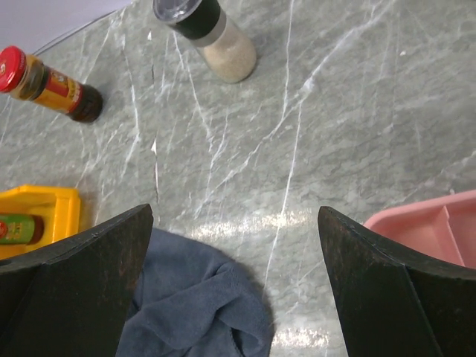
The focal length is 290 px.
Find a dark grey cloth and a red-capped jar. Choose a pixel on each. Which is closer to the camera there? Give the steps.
Dark grey cloth: at (197, 306), depth: about 31.7 cm
Red-capped jar: at (27, 79), depth: about 38.9 cm
Compare the depths: 31.7 < 38.9
Answer: dark grey cloth
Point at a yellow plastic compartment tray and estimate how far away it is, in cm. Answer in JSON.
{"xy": [56, 204], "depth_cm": 43.1}
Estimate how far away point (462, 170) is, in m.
0.27
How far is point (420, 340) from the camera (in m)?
0.07
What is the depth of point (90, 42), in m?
0.55
